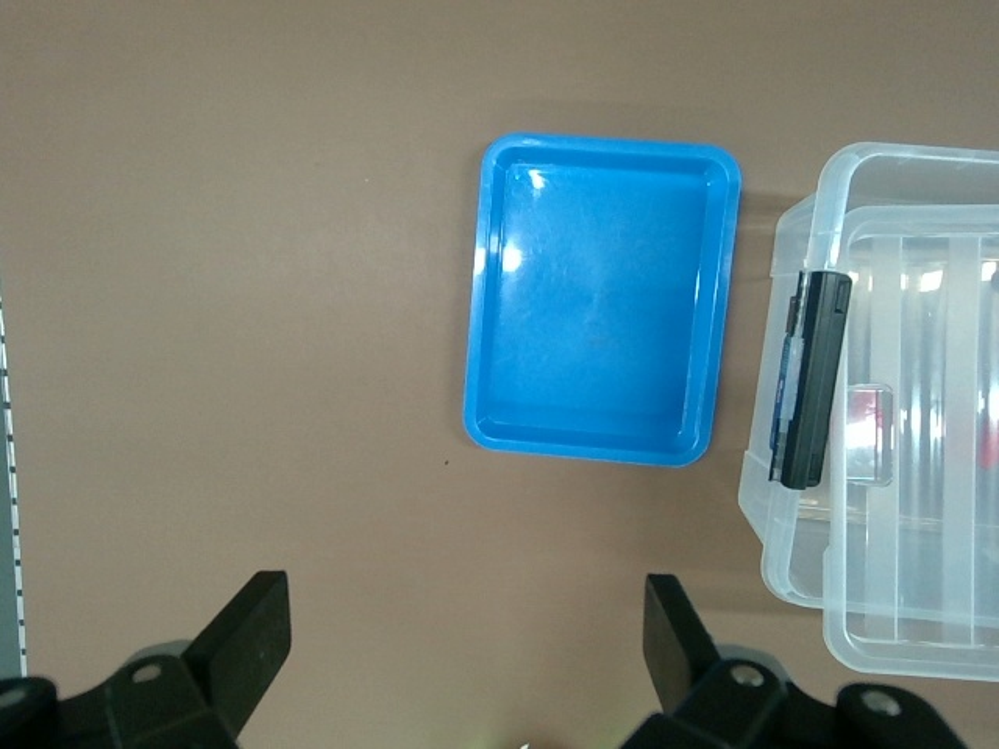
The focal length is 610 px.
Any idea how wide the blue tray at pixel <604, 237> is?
about 0.264 m
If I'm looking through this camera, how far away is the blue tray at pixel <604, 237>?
about 0.650 m
